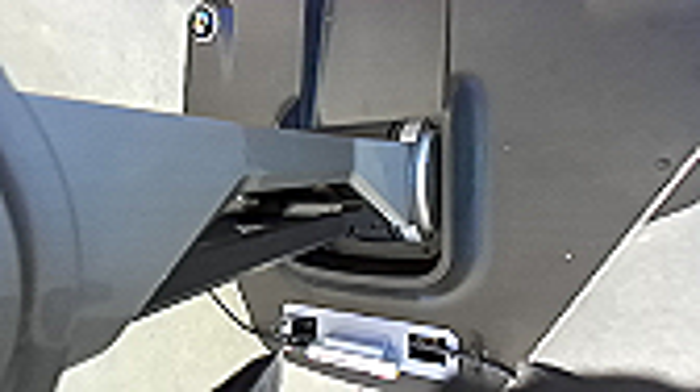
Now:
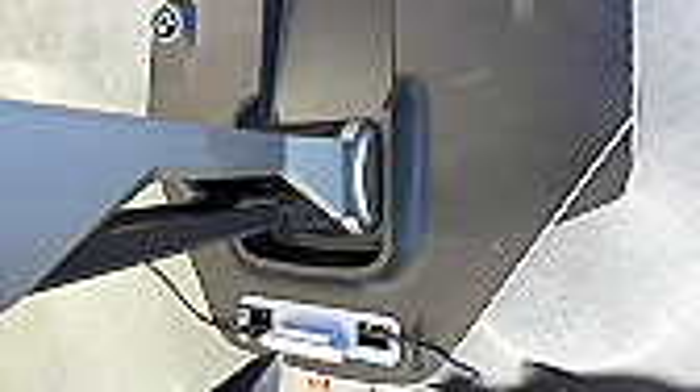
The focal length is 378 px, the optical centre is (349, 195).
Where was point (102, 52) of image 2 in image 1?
[133, 54]
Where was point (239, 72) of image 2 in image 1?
[280, 72]
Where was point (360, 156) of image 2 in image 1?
[422, 158]
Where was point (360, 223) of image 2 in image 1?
[419, 230]
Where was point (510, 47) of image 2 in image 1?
[583, 40]
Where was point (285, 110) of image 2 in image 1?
[327, 110]
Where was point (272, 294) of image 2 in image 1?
[316, 302]
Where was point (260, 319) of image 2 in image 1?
[304, 327]
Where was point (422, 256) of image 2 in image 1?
[484, 266]
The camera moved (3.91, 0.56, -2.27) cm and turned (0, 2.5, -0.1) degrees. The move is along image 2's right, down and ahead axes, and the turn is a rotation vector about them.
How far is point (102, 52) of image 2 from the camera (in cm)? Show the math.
In image 1: (133, 54)
Lens distortion: small
With the camera's turn undone = (133, 54) rotated by (0, -2.5, 0.1) degrees = (111, 50)
Disparity in x = 111 - 102 = 9 px, too small to triangulate
Depth by eye ~ 101.8 cm
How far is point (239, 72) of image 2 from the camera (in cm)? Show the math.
In image 1: (280, 72)
Lens distortion: small
With the camera's turn undone = (280, 72) rotated by (0, -2.5, 0.1) degrees = (263, 71)
Disparity in x = 263 - 239 = 24 px
Pixels from centre = 263 - 349 = -86 px
Depth = (focal length * move right - pixels from centre * move ahead) / disparity = (378 * 3.91 - (-86) * (-2.27)) / 24 = (1477.98 - 195.22) / 24 = 1282.76 / 24 = 53.4 cm
